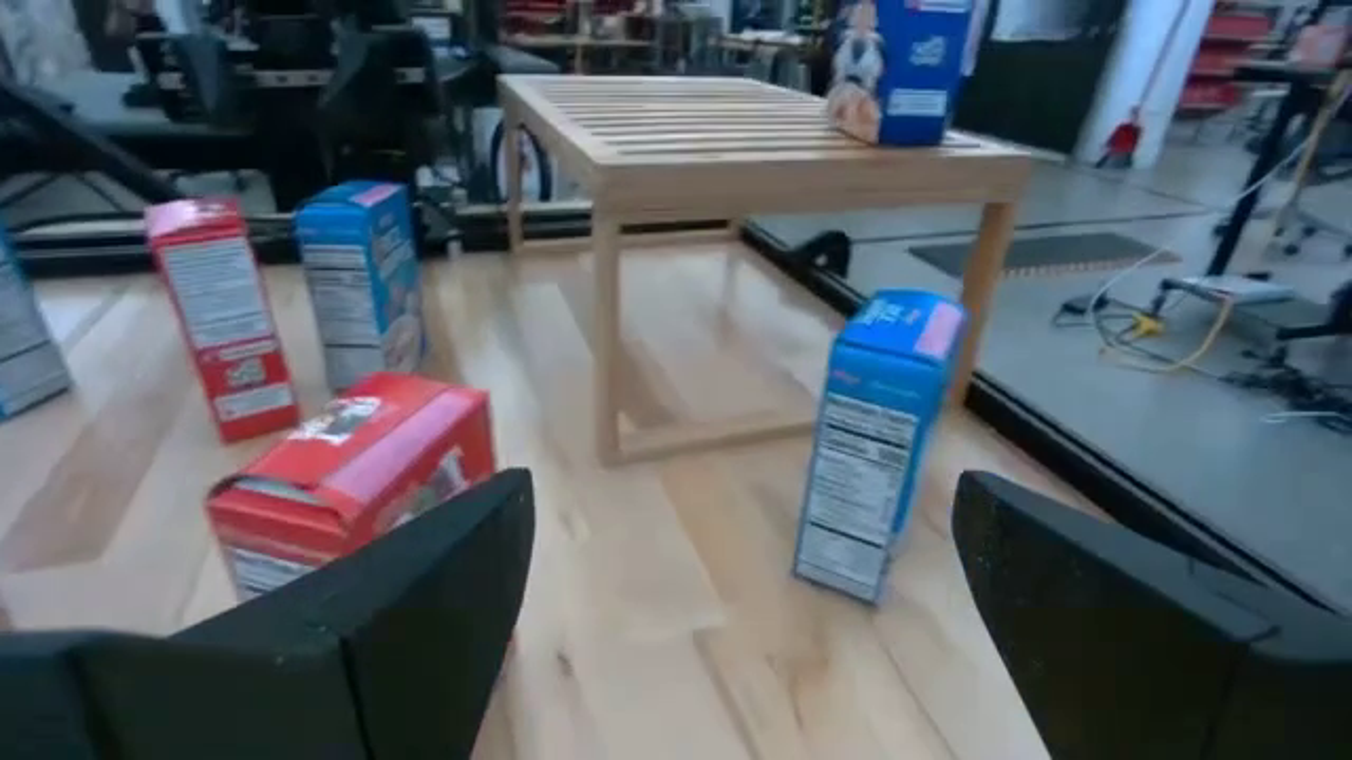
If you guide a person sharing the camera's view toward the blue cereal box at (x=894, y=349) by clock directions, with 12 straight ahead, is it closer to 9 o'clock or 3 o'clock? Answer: 3 o'clock
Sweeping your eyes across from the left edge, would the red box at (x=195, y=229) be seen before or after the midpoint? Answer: Before
